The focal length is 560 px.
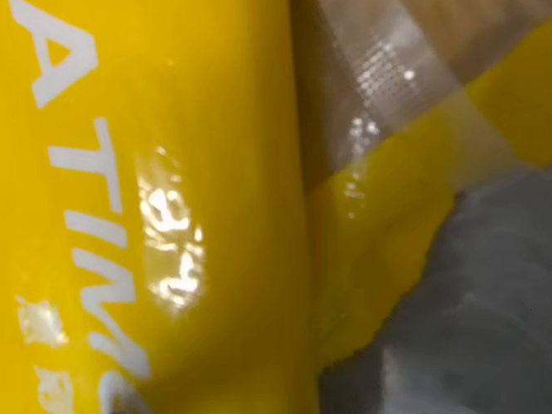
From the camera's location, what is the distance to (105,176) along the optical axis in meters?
0.076

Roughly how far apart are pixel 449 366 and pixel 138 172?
0.070 m

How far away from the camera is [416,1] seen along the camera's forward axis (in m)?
0.068

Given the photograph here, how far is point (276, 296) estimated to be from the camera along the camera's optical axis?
0.078 meters

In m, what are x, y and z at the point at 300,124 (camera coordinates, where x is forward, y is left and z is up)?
(0.077, -0.004, 0.011)

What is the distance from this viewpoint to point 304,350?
0.084 m

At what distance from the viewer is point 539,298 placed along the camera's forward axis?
0.332 ft

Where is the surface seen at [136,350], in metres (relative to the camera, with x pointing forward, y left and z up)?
(0.086, 0.021, -0.019)

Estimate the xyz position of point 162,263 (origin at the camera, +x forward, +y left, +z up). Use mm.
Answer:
(78, 15, -7)

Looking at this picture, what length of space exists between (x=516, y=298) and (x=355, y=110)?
2.00 inches

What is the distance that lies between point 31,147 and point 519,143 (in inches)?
2.71

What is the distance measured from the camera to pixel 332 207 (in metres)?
0.081

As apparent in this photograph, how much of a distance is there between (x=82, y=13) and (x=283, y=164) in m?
0.032

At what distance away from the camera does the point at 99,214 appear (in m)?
0.080

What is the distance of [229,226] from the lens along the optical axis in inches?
2.89

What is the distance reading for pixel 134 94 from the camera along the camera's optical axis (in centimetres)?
7.0

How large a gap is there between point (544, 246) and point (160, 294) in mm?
65

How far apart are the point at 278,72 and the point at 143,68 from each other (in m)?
0.017
